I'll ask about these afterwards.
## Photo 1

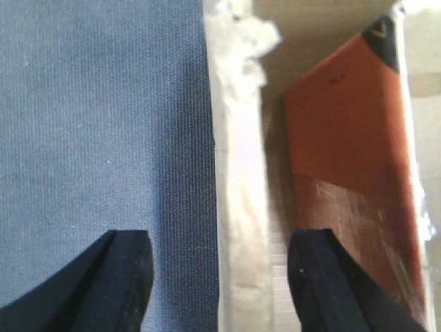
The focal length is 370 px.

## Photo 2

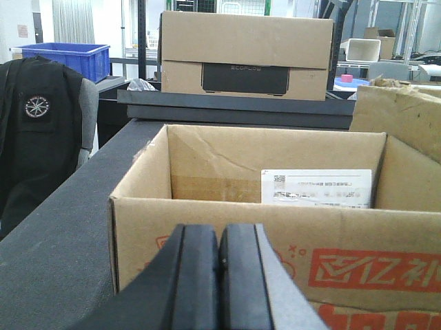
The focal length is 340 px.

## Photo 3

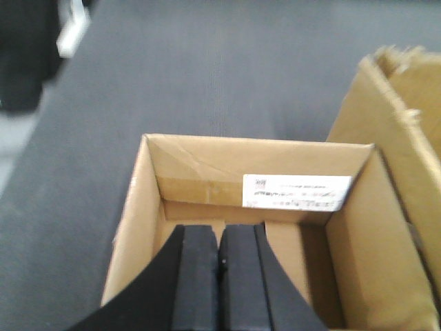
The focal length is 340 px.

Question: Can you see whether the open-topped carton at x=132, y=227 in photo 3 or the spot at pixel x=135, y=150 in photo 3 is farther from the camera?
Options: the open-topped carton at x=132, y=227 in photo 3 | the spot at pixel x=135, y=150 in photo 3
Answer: the spot at pixel x=135, y=150 in photo 3

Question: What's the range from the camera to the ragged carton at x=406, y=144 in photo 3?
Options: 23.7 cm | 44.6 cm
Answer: 23.7 cm

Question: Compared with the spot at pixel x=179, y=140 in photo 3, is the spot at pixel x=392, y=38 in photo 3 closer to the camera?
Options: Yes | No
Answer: No

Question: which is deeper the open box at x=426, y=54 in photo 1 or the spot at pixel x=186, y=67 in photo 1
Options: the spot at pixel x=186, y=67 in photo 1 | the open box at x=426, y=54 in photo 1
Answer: the spot at pixel x=186, y=67 in photo 1

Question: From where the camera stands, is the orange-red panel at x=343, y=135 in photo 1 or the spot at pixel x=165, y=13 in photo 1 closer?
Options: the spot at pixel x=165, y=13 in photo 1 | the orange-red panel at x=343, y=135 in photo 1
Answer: the orange-red panel at x=343, y=135 in photo 1

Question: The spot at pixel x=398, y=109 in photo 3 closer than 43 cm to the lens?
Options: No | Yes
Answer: Yes

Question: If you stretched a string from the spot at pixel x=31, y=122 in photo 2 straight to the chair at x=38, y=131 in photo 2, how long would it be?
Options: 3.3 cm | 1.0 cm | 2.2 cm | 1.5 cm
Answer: 3.3 cm

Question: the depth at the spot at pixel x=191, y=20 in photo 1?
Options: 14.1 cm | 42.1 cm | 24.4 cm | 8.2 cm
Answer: 24.4 cm

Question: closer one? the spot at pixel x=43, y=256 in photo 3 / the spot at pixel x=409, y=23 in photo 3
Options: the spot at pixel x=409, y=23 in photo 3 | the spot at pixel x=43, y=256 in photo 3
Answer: the spot at pixel x=43, y=256 in photo 3

